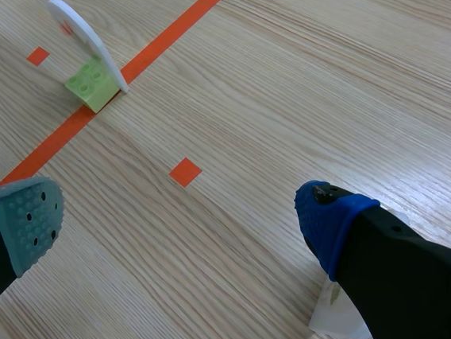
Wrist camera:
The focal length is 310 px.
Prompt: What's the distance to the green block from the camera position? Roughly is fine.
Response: Around 27 cm.

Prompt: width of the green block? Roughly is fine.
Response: Around 3 cm.

